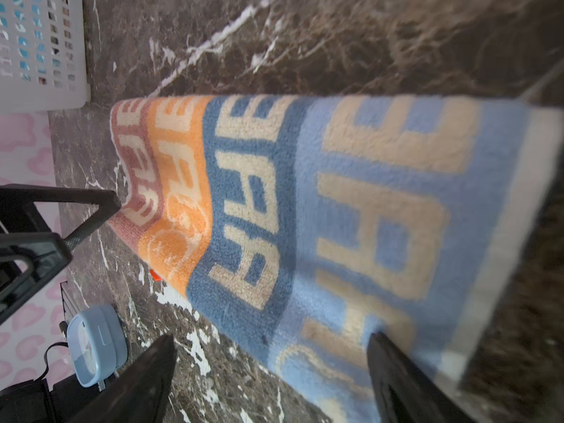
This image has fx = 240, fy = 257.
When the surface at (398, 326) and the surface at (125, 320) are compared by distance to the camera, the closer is the surface at (398, 326).
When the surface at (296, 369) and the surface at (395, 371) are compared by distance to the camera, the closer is the surface at (395, 371).
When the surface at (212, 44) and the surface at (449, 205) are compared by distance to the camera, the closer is the surface at (449, 205).
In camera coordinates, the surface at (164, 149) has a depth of 15 centimeters.
